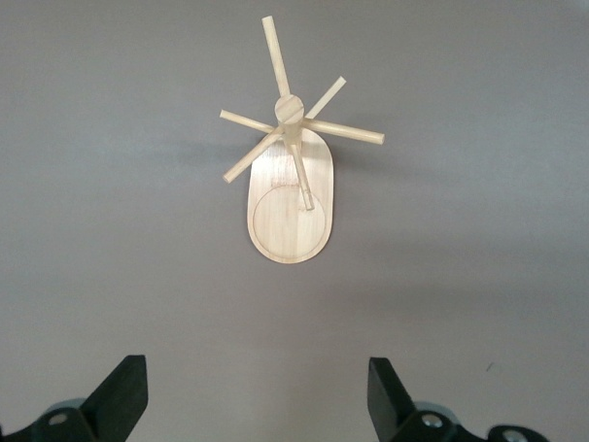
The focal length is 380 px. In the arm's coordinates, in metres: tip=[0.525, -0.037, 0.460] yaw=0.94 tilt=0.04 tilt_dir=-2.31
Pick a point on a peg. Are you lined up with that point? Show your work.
Peg: at (273, 55)
Going straight down, the gripper lands at: (286, 251)
Gap right in the picture ≈ 0.000 m
Gap up in the picture ≈ 0.213 m
Picture right, in the arm's axes = (cos(yaw), sin(yaw)) = (cos(0.94), sin(0.94)) = (0.590, 0.808)
Picture up, in the arm's axes = (-sin(yaw), cos(yaw)) = (-0.808, 0.590)
Move = gap right * picture right + gap up * picture up = 0.000 * (0.590, 0.808) + 0.213 * (-0.808, 0.590) = (-0.172, 0.126) m
Goal = tip + move = (0.525, -0.037) + (-0.172, 0.126) = (0.353, 0.089) m
Length of the move = sqrt((-0.172)^2 + 0.126^2) = 0.213 m
Lined up (within 0.02 m)? 0.213 >= 0.02, so no
